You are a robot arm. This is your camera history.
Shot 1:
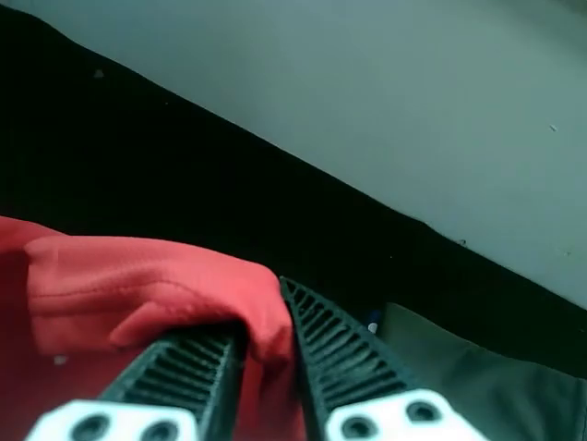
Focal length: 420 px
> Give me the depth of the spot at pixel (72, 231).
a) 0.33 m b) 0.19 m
a
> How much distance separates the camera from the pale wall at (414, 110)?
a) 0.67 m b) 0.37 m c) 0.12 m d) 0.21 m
b
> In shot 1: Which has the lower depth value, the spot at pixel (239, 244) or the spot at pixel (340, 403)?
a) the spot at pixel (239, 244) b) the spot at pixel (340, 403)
b
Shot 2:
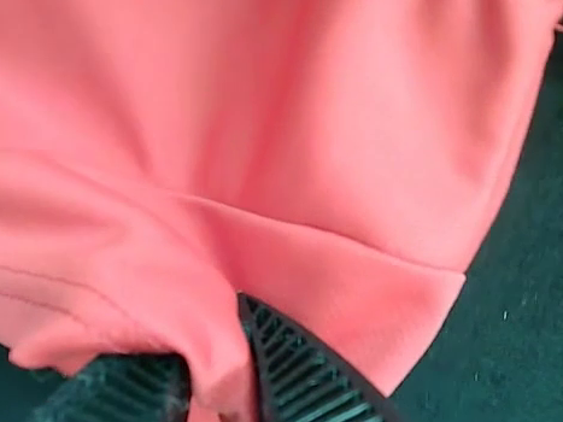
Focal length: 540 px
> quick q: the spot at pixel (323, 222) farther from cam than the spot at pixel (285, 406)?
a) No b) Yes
b
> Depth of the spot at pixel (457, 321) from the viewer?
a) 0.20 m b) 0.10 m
a
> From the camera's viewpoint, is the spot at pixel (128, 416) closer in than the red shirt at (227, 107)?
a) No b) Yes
b
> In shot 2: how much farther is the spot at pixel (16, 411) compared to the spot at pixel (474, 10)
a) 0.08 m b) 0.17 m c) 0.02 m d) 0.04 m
d
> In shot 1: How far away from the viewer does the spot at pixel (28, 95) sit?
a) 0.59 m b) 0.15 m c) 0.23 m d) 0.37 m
d
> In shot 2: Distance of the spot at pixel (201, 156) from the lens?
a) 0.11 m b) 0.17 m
b
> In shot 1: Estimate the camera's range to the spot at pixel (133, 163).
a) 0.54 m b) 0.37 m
b
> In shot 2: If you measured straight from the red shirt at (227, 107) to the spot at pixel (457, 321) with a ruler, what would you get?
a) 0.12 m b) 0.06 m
a
